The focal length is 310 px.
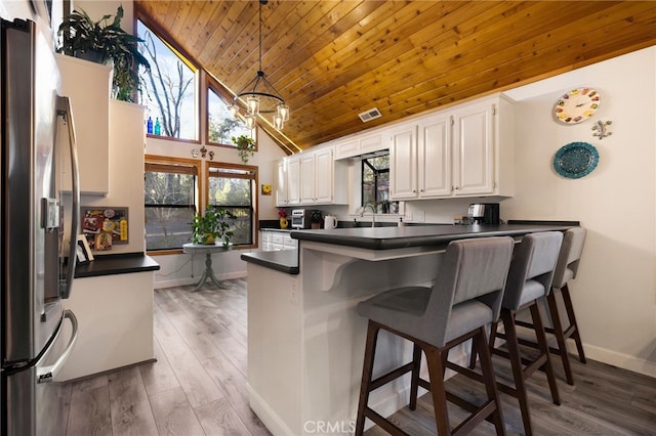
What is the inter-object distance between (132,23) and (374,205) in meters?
4.62

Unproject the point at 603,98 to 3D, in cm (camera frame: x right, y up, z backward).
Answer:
(217, 94, -242)

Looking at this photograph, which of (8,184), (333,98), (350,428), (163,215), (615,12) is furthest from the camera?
(163,215)

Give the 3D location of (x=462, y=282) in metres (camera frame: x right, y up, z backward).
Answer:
(0.49, -0.24, -1.12)

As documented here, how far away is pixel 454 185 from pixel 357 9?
1960 mm

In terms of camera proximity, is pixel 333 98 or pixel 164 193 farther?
pixel 164 193

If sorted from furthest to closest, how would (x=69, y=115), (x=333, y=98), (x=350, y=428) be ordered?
(x=333, y=98) → (x=350, y=428) → (x=69, y=115)

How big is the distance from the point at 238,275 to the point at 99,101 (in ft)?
12.1

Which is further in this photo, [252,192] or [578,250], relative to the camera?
[252,192]

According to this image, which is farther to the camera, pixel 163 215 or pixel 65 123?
pixel 163 215

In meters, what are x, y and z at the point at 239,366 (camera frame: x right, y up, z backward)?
(-0.68, -1.15, -2.37)

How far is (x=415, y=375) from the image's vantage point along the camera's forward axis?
5.92ft

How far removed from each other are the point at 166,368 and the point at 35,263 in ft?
6.16

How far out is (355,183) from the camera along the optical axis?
15.5 feet

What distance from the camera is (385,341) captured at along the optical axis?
5.93 feet

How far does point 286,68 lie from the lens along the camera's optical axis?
13.5 feet

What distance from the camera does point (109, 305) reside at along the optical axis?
2.28 meters

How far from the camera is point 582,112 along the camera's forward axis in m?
2.51

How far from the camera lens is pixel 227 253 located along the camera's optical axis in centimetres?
544

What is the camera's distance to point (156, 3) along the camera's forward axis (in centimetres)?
447

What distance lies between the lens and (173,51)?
514cm

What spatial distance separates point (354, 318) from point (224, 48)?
4397 mm

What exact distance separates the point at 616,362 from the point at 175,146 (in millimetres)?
5856
